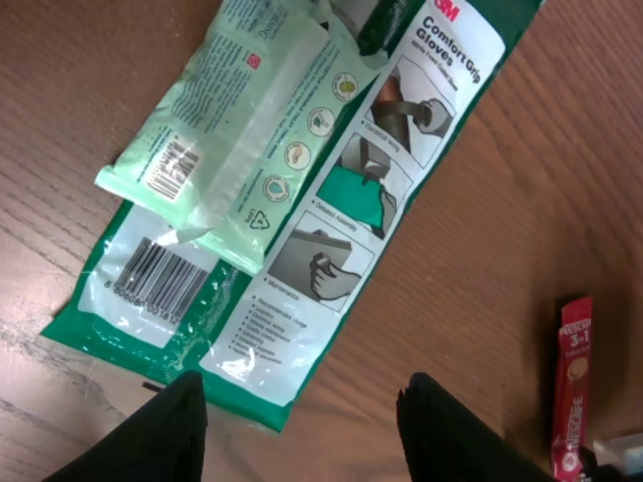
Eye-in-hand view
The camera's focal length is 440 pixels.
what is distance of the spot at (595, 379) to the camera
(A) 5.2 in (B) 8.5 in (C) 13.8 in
(C)
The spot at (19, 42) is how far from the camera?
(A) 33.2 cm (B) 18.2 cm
(B)
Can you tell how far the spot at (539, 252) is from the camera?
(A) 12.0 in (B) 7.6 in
(A)
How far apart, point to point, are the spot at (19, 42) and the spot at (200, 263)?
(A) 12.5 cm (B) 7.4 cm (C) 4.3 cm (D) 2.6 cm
(A)
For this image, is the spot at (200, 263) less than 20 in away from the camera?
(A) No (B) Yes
(B)
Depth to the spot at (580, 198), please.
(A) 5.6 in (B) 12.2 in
(B)
